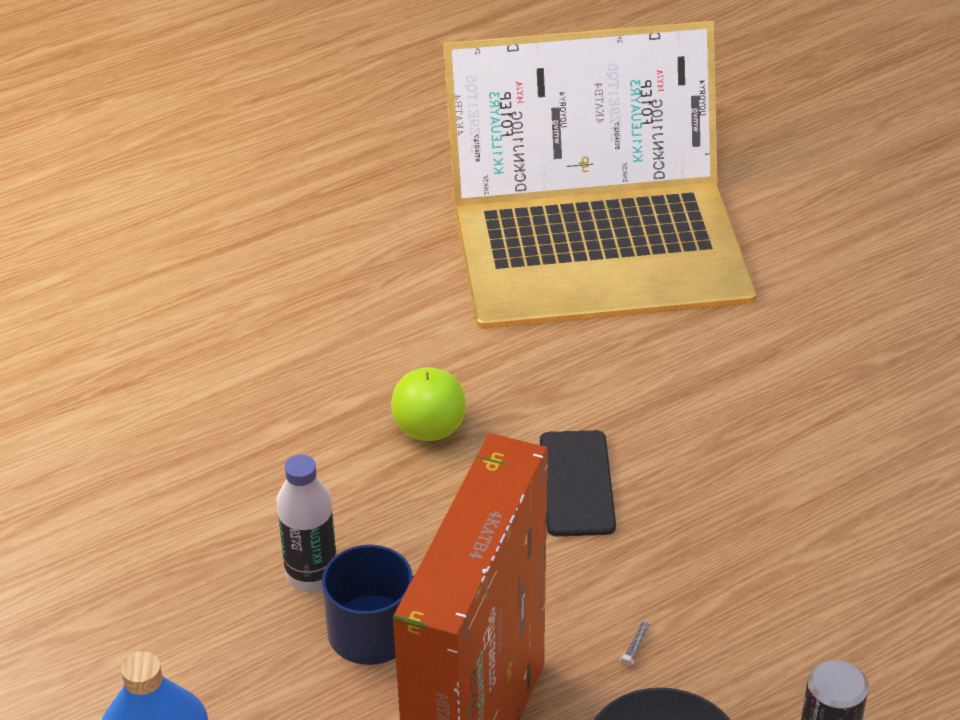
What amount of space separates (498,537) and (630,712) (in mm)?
305

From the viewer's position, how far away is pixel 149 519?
2029 millimetres

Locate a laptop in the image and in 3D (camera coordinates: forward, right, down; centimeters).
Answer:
[590, 174], at (239.8, 13.7, -23.0)

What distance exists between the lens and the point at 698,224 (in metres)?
2.358

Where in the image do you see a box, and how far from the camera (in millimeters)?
(479, 595), 1566 millimeters

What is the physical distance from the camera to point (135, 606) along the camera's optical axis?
1.942m

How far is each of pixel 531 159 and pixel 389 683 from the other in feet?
2.547

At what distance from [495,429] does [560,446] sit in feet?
0.259

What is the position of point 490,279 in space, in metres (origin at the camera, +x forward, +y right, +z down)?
(2.289, 0.012, -0.095)

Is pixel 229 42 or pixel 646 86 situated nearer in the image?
pixel 646 86

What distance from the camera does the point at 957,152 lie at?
97.66 inches

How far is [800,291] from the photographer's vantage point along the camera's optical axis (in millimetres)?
2284

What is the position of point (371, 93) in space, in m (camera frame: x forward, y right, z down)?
(2.593, -0.145, -0.357)

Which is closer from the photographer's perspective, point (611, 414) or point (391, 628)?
point (391, 628)

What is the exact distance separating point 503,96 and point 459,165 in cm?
10.0

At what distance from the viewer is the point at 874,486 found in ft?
6.728

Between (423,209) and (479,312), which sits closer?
(479,312)

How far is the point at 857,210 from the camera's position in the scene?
2.396 metres

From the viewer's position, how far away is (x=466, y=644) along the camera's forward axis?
1.562m
